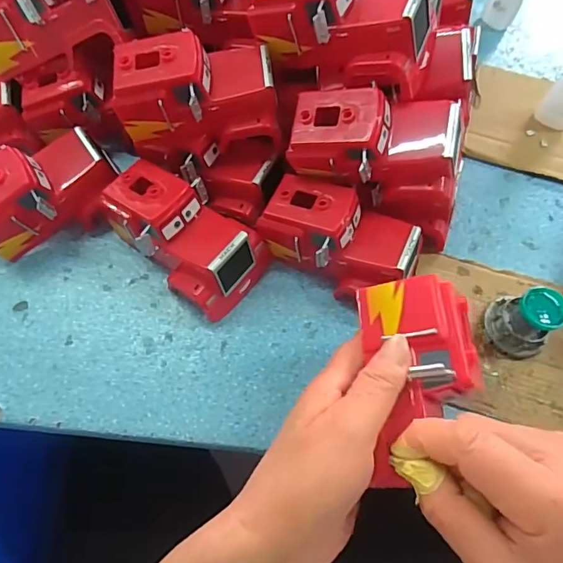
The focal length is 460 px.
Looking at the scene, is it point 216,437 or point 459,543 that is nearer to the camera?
point 459,543

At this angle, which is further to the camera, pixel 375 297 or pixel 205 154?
pixel 205 154

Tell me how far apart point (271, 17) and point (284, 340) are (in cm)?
23.2

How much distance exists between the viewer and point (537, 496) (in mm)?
193

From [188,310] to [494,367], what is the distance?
0.237m

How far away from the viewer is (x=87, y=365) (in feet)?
1.112

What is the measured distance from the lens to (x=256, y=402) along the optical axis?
13.32 inches

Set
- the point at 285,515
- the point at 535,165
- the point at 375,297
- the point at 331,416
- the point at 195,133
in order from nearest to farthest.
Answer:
the point at 285,515 < the point at 331,416 < the point at 375,297 < the point at 195,133 < the point at 535,165

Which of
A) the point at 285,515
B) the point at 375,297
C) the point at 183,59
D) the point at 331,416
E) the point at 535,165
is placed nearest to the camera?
the point at 285,515

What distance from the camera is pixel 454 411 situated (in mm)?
348

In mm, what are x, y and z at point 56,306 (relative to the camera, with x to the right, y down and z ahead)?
(-178, 20, 357)

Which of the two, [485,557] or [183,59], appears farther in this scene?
[183,59]

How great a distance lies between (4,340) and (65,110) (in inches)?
7.67

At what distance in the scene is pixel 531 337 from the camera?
1.178ft

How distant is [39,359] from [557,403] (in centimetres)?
38.6

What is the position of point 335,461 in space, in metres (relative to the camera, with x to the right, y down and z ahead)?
(0.025, 0.085, 0.222)

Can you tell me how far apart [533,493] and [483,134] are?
361mm

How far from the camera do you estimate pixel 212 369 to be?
1.134 ft

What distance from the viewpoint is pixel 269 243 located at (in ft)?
1.210

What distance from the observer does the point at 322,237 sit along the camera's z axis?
335 mm

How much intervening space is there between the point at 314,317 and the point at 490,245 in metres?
0.170

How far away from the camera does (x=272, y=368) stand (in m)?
0.350

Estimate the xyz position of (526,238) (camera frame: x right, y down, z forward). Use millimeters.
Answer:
(212, -37, 417)
